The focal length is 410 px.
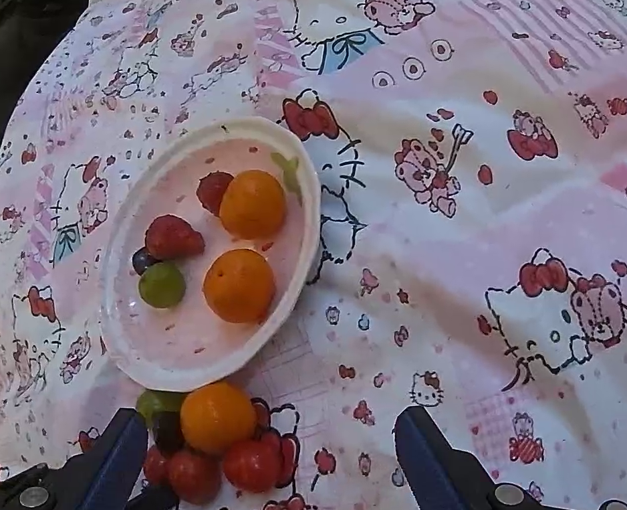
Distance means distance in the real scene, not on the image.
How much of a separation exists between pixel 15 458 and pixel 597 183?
50.6 centimetres

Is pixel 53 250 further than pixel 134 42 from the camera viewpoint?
No

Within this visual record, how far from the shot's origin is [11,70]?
2.063ft

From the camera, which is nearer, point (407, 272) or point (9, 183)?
point (407, 272)

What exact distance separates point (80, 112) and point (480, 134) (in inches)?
19.07

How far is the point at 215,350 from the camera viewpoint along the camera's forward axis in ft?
0.821

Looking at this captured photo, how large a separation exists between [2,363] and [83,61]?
477 mm

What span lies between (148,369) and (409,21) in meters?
0.299

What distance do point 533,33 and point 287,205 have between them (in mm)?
195

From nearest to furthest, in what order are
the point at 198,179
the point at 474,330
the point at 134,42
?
the point at 474,330 → the point at 198,179 → the point at 134,42

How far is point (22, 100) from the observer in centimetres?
49.0

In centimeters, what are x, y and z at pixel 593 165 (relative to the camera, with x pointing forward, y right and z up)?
(17.1, 14.3, 4.9)

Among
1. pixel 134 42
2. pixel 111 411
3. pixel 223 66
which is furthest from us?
pixel 134 42

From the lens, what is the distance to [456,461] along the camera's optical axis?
83mm

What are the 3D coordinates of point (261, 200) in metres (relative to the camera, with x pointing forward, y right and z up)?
(0.247, -0.031, 0.033)

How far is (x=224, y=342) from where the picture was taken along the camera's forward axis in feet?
0.823

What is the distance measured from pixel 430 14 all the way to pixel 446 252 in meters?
0.174

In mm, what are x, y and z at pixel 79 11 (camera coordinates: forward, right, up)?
(841, -597, 685)

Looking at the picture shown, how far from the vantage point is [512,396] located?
0.155 metres

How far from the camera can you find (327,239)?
236 mm

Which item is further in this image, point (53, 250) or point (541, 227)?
point (53, 250)

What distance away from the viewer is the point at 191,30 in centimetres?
41.6

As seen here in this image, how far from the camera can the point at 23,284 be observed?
36.7 cm
